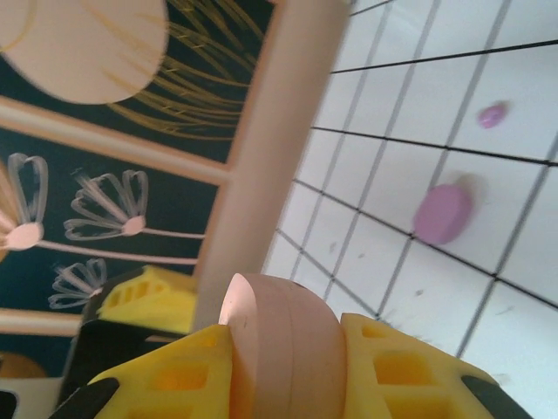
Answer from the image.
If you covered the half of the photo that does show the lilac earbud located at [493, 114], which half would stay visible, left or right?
left
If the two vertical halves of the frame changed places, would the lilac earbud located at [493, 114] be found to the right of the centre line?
no
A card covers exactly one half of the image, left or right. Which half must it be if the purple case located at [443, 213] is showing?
left
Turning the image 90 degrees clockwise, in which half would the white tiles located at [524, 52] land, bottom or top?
bottom
